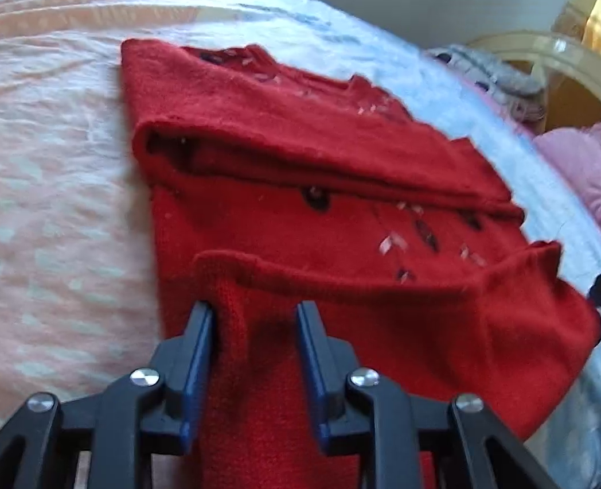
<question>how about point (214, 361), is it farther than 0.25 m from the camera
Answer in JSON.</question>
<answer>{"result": false}</answer>
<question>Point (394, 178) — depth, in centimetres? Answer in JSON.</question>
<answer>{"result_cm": 24.0}</answer>
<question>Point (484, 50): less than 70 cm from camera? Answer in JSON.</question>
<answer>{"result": false}</answer>
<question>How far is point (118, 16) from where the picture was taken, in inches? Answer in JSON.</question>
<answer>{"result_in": 11.2}</answer>
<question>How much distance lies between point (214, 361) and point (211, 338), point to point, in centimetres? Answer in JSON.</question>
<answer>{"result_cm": 0.9}</answer>
